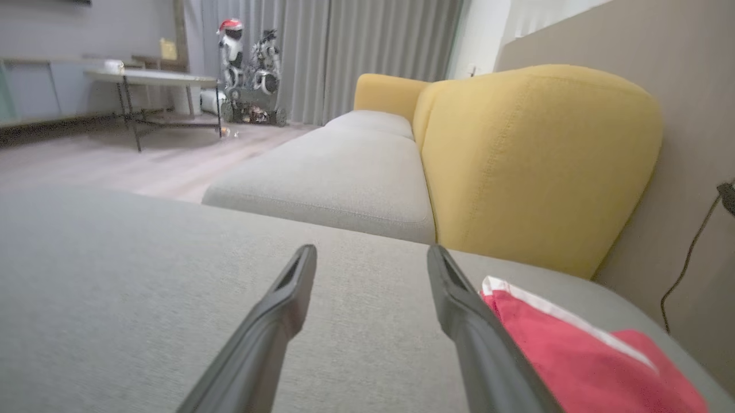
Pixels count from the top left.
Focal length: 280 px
the garment @ (573, 355) range from camera: 19 cm
pixel (307, 43) vs pixel (607, 320) depth delta: 295 cm
closer to viewer pixel (351, 24) vs pixel (193, 364): Pixel (193, 364)
depth to pixel (475, 306): 8 cm
pixel (428, 141) distance from lens: 132 cm
camera range to pixel (409, 16): 309 cm
